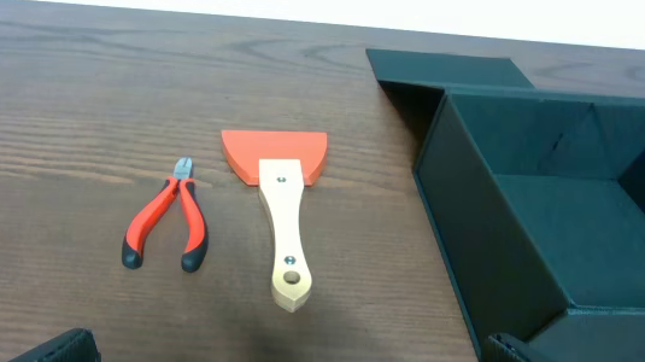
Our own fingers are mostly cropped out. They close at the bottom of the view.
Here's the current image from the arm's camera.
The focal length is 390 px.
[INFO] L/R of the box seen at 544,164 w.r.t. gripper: right
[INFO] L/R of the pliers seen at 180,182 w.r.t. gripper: left
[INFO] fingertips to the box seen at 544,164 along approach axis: 25 cm
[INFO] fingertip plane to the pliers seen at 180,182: 21 cm
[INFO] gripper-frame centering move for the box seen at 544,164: right by 22 cm, then down by 4 cm
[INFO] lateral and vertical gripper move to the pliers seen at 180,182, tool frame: left by 9 cm, then down by 4 cm
